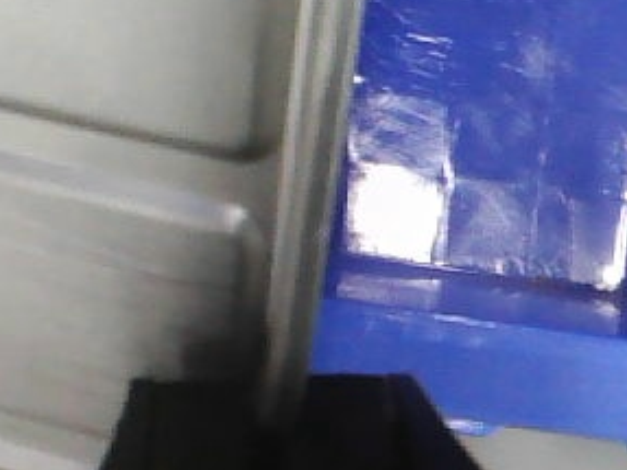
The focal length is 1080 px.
Can you tell how far the spot at pixel 164,97 is from the camera? (Unit: metres)
=> Approx. 0.114 metres.
How far into the scene is the spot at pixel 1,110, counting from the camera? (Unit: metres)
=> Approx. 0.118 metres.
Using depth, how far is the spot at pixel 60,130 from the spot at pixel 372,374? (Unit: metres)
=> Approx. 0.043 metres.
